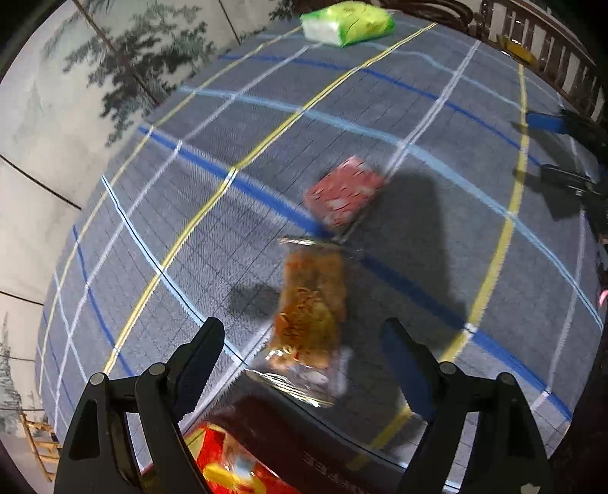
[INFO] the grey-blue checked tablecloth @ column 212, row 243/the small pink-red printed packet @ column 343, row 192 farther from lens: The grey-blue checked tablecloth
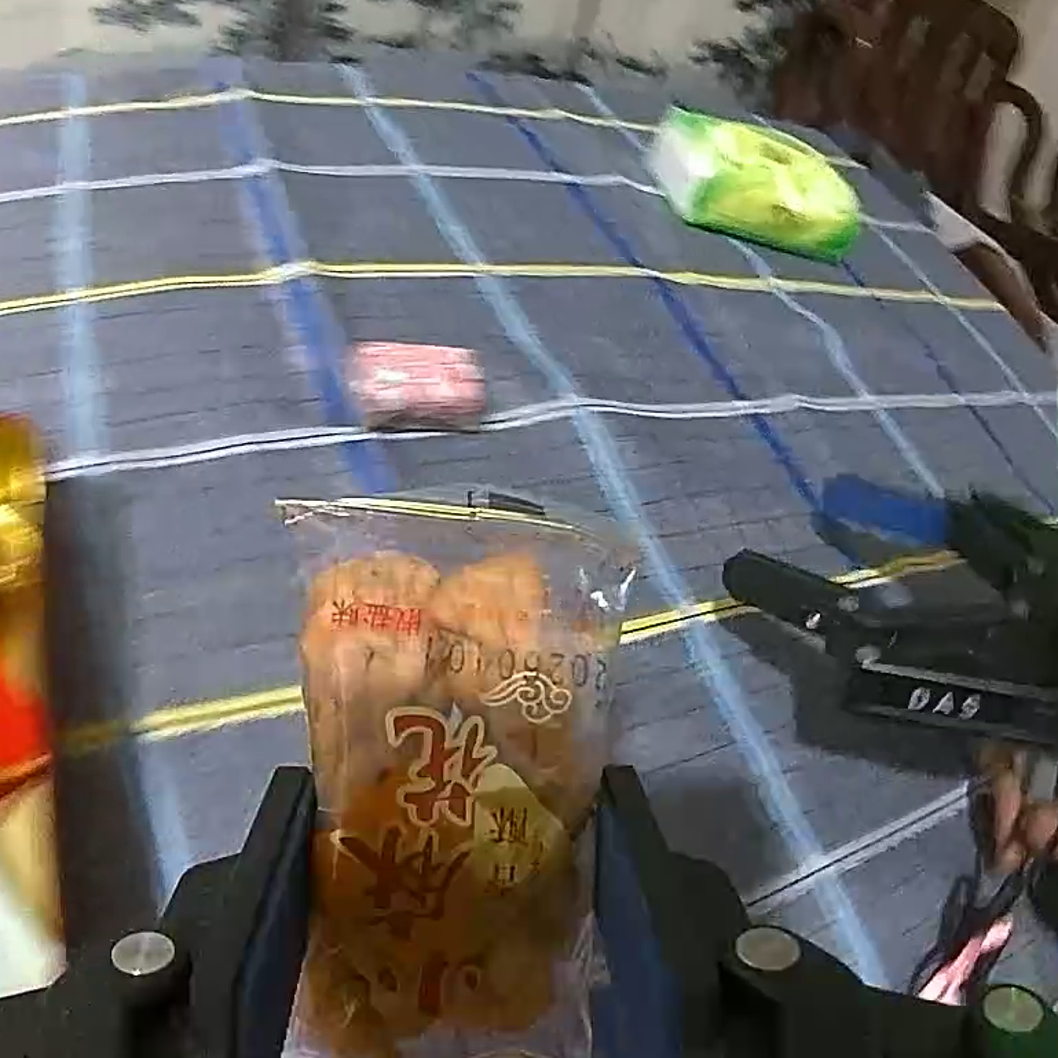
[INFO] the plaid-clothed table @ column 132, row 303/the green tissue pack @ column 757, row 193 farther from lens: The green tissue pack
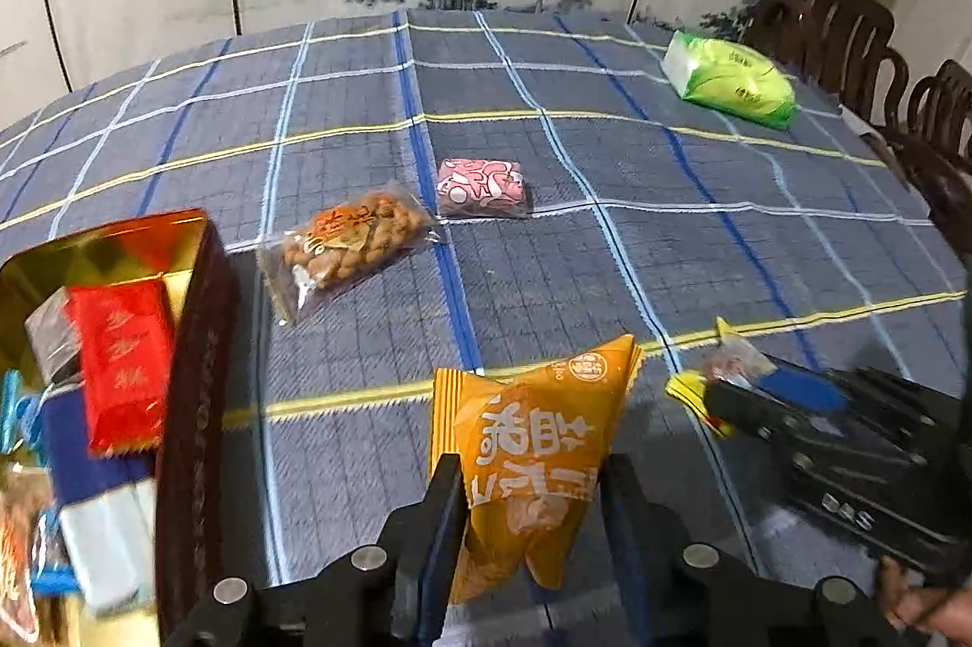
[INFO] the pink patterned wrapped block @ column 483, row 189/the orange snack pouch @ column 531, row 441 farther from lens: The pink patterned wrapped block
